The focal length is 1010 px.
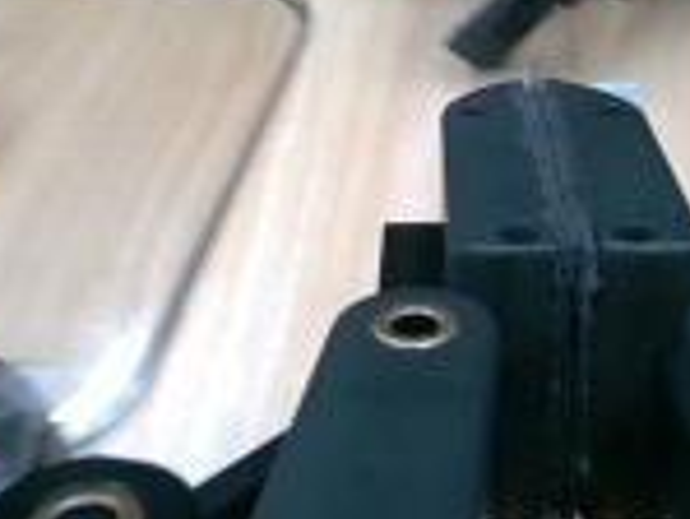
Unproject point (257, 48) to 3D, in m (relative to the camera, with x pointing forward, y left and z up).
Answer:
(0.426, 0.036, 0.089)

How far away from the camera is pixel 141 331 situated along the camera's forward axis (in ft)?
1.09

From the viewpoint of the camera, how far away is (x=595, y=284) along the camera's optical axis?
8.6 cm

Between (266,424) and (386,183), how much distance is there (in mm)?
104

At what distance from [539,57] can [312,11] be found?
10.4 cm

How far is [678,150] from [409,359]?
1.008 ft

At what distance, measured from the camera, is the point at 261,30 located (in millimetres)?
434

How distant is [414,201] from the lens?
1.166 feet

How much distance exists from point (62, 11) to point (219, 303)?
197mm

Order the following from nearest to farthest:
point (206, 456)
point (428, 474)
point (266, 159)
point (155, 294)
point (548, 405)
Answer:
point (428, 474)
point (548, 405)
point (206, 456)
point (155, 294)
point (266, 159)

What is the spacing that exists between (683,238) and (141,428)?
0.802 feet

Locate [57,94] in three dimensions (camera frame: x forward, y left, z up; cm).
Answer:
(42.0, 11.4, 6.7)

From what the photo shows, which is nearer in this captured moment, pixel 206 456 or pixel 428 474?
pixel 428 474

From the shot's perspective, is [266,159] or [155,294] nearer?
[155,294]

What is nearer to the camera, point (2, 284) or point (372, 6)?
point (2, 284)

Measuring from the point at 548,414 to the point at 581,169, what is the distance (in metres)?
0.03

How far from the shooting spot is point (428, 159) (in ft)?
1.21

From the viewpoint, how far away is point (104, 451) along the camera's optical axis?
0.30m

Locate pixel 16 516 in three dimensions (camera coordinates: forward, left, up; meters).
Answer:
(0.066, 0.020, -0.016)

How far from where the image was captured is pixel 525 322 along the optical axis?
0.288 feet

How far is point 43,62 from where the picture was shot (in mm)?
436

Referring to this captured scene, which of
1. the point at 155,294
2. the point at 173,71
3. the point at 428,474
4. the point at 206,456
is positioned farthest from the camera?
the point at 173,71

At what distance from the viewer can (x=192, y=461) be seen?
0.30 meters
